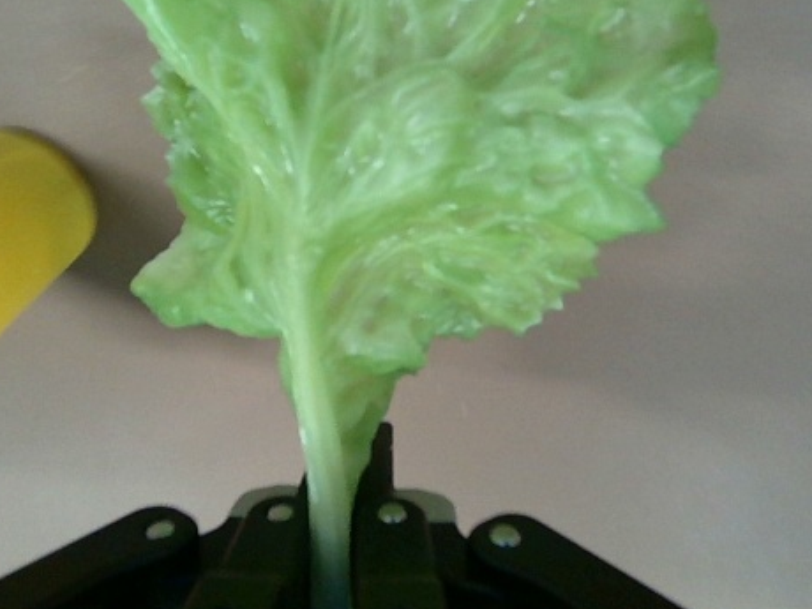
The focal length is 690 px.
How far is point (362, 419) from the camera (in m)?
0.126
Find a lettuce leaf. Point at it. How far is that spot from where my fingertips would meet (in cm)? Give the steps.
Where the fingertips would meet: at (360, 463), depth ≈ 16.4 cm
Lettuce leaf: at (401, 89), depth ≈ 11.8 cm
Forward = object depth − fingertip depth = 11.8 − 16.4 = -4.6 cm
Right of the fingertips ≈ 1.0 cm
Down from the fingertips ≈ -8.1 cm
Total distance = √(forward² + right² + down²) = √((-4.6)² + 1.0² + (-8.1)²) = 9.4 cm
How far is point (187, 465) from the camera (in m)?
0.270
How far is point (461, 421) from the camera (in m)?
0.238
